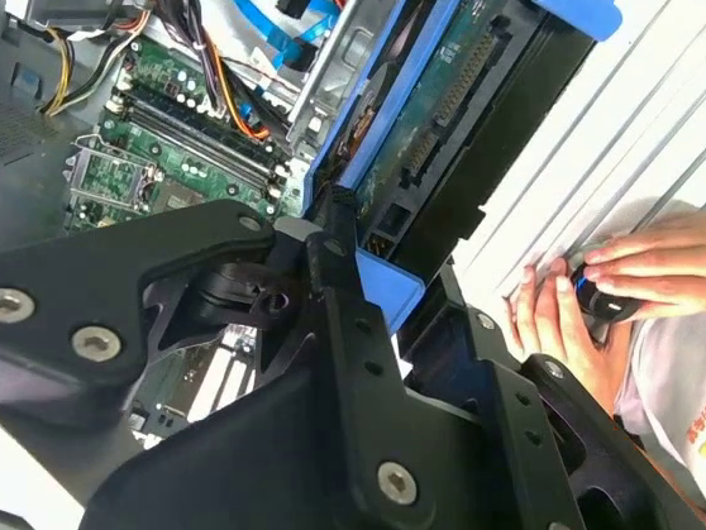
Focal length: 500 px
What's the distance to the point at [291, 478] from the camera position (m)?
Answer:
Close to 0.065 meters.
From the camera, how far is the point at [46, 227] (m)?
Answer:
0.447 meters from the camera.
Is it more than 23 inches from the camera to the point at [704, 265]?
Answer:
Nope.
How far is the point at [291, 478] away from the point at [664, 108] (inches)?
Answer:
Around 19.3 inches.
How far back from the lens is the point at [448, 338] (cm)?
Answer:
Somewhere near 12.3 centimeters.
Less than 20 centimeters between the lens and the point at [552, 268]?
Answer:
Nope.
